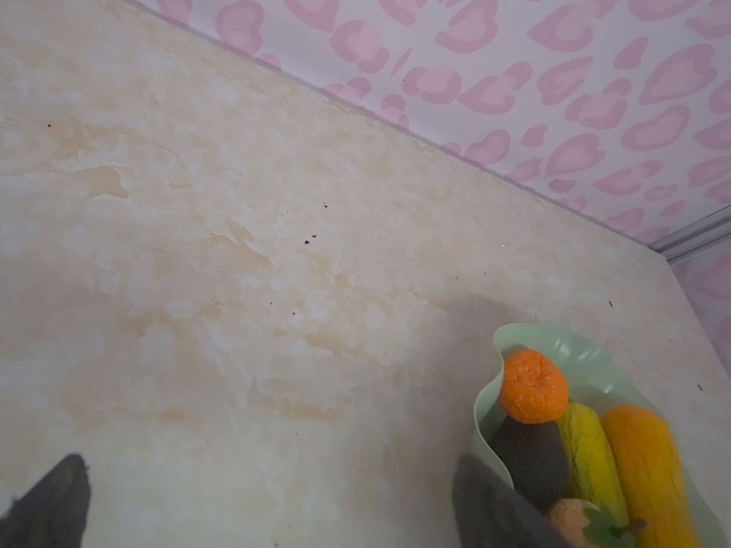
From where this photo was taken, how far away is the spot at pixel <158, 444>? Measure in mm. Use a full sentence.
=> The z-distance from the camera to the spot at pixel <158, 444> is 233 mm.
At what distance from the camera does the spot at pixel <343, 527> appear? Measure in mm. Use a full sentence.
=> The camera sees the spot at pixel <343, 527> at a depth of 284 mm.
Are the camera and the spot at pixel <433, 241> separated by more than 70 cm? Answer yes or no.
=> no
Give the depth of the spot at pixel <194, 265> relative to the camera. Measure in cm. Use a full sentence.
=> The range from the camera to the spot at pixel <194, 265> is 29.5 cm.
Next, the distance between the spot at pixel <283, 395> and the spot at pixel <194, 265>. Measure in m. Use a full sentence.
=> A straight line from the spot at pixel <283, 395> to the spot at pixel <194, 265> would be 0.111 m long.
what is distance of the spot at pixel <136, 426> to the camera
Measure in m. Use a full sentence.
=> In camera coordinates, the spot at pixel <136, 426> has a depth of 0.230 m.
